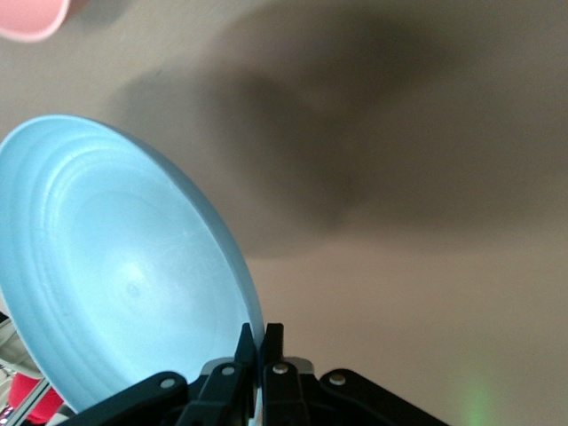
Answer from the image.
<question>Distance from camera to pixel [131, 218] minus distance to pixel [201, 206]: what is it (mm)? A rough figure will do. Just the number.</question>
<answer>44</answer>
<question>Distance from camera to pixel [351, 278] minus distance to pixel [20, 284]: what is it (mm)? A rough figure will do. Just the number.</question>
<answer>130</answer>
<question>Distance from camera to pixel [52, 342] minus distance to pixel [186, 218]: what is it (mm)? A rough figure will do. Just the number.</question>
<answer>61</answer>
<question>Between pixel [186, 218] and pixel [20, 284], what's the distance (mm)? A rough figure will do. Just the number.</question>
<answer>135</answer>
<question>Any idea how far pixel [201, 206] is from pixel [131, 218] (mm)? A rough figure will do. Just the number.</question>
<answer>64</answer>
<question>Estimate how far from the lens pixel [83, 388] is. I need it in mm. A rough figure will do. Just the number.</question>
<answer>219</answer>
